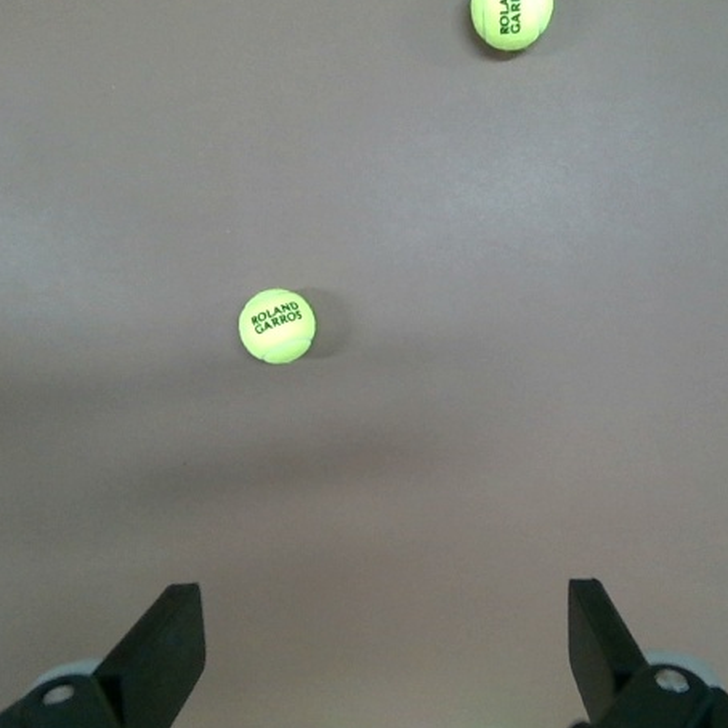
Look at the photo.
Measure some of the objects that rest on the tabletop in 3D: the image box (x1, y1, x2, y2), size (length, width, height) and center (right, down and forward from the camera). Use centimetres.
- yellow tennis ball: [239, 289, 316, 364], [6.1, 6.1, 6.1], [-7.5, -3.6, 58.0] cm

